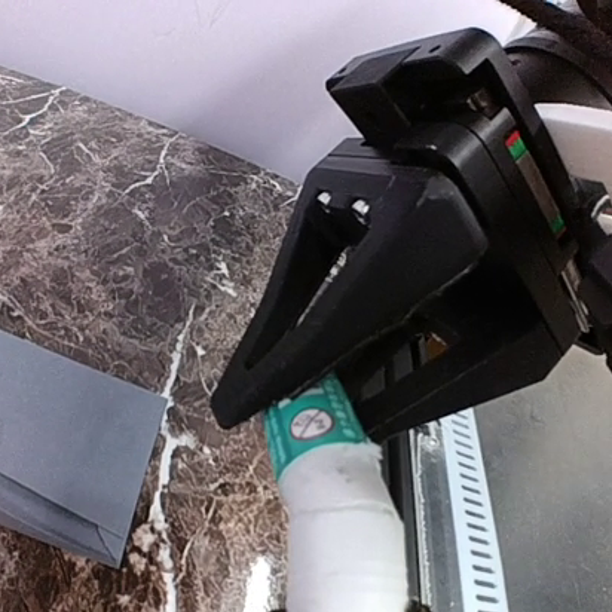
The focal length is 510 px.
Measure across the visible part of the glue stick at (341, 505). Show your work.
True size ≈ 2.0 cm
Endpoints: (289, 512), (389, 500)
Size in the image = √((389 − 289)² + (512 − 500)²) = 101 px
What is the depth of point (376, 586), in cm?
8.4
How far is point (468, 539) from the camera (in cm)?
31.6
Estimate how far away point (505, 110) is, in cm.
9.4
